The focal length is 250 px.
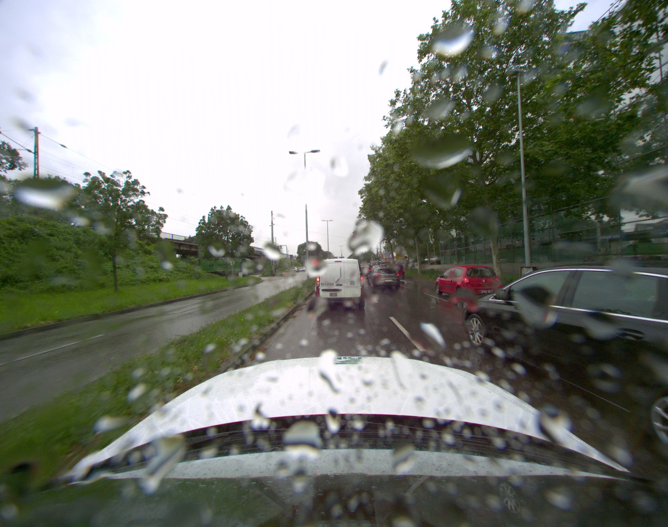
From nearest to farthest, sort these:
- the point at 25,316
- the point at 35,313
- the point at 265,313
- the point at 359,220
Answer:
the point at 265,313, the point at 25,316, the point at 35,313, the point at 359,220

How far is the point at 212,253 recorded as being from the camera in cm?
2803

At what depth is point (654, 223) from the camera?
1456 centimetres

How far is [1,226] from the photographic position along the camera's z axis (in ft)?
58.8

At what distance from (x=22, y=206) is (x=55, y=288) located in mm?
59730

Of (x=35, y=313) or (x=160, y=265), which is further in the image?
(x=160, y=265)

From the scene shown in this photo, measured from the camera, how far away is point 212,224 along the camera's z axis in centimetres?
2788

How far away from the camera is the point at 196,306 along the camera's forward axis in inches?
456

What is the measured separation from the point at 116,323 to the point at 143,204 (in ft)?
26.7

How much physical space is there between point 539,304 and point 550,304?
11cm

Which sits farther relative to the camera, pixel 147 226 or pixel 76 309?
pixel 147 226

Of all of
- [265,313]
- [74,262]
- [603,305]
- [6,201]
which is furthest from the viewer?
[6,201]

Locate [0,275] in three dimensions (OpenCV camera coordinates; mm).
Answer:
(-18019, 692, 13312)

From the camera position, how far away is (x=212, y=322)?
631 cm

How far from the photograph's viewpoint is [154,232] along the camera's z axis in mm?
18378

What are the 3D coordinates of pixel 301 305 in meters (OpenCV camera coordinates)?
(-1.44, 1.64, 9.59)

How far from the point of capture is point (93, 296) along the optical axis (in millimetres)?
14201

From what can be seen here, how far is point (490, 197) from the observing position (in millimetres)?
13875

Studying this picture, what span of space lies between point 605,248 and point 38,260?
38845 millimetres

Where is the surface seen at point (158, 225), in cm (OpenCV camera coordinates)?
(-1175, -238, 1631)

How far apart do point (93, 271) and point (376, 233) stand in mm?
39664

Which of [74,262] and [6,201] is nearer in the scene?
[74,262]

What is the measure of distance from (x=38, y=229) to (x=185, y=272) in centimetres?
1153
